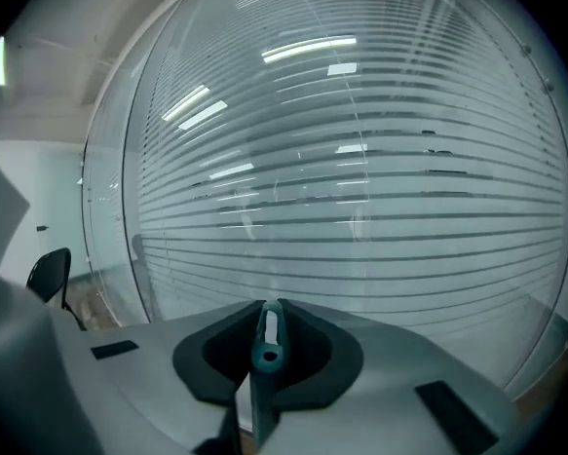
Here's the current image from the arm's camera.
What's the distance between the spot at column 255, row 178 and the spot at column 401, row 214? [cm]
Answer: That's roughly 18.1 cm.
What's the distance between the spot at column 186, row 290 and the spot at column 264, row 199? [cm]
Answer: That's roughly 26.7 cm.
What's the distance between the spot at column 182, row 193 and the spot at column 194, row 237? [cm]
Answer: That's roughly 9.0 cm.
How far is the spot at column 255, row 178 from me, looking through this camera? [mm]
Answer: It's roughly 190 mm from the lens.
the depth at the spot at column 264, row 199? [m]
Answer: 0.189 m from the camera.
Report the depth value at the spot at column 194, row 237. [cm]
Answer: I'd say 24.1 cm.
